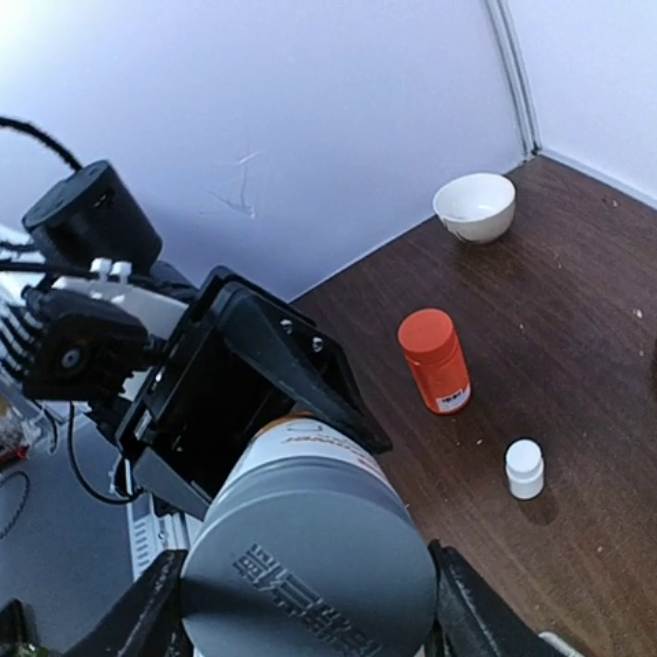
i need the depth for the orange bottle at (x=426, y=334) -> ~40.8 centimetres
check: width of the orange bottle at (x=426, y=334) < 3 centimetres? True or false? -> false
